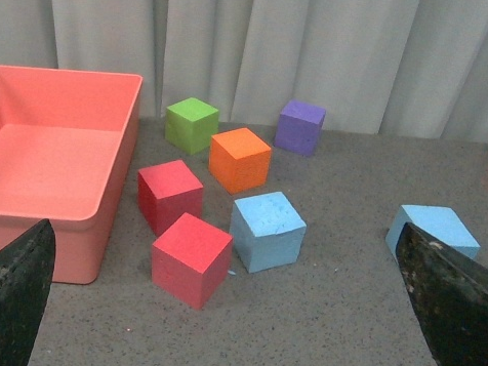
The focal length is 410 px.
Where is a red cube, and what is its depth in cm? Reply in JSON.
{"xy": [191, 254], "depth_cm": 39.1}
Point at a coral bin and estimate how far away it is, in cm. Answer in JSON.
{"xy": [29, 145], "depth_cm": 63.5}
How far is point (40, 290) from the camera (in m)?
0.09
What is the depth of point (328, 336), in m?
0.39
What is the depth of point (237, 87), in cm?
70.2
